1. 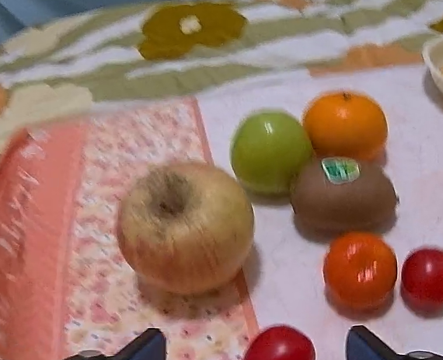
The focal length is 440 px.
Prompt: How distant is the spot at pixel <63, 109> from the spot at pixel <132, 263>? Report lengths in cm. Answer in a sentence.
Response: I get 69.5 cm.

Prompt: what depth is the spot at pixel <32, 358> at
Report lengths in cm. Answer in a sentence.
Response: The spot at pixel <32, 358> sits about 21.0 cm away.

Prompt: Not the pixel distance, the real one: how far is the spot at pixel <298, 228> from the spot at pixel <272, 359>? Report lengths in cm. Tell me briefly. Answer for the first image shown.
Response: Best guess: 10.6 cm.

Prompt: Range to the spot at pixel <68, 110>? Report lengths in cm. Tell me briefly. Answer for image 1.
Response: Roughly 81.8 cm.

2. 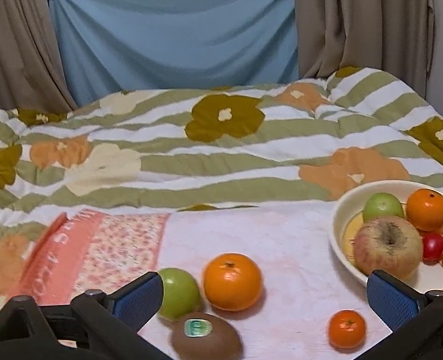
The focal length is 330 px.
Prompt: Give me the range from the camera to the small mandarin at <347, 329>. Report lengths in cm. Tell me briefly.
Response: Close to 25.4 cm.

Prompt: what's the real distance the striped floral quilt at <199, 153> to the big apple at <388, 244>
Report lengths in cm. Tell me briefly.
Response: About 69.5 cm.

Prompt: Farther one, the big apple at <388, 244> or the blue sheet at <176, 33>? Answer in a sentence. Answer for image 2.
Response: The blue sheet is farther.

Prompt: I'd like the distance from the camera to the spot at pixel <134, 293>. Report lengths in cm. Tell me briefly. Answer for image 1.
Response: Approximately 24.4 cm.

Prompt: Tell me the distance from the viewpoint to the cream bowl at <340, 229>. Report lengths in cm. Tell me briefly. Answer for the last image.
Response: Roughly 37.2 cm.

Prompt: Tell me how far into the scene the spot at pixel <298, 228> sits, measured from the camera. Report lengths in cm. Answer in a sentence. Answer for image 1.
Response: That's 26.7 cm.

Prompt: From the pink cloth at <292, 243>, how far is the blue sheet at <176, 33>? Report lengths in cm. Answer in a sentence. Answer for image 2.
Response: It comes to 132.9 cm.

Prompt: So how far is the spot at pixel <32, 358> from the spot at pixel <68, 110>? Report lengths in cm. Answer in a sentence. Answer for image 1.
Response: It's about 68.2 cm.

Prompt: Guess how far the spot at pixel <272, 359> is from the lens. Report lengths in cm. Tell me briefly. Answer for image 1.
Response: Roughly 17.5 cm from the viewpoint.

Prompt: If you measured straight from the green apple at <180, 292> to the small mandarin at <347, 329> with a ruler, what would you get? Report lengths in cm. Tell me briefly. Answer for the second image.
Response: Looks like 15.7 cm.

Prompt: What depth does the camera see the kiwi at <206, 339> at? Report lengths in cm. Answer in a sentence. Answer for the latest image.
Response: It's roughly 26.0 cm from the lens.

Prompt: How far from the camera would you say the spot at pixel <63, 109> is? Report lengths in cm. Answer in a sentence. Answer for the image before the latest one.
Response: It's about 82.4 cm away.

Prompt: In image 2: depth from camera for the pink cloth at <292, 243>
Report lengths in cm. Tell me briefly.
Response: Approximately 38.7 cm.

